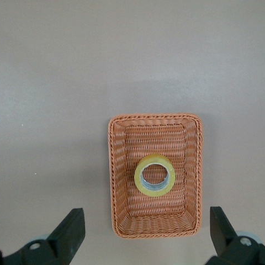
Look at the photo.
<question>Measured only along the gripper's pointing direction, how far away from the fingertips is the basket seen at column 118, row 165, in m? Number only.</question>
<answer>0.409</answer>
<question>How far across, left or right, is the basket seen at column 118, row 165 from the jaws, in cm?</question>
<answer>left: 10.2</answer>
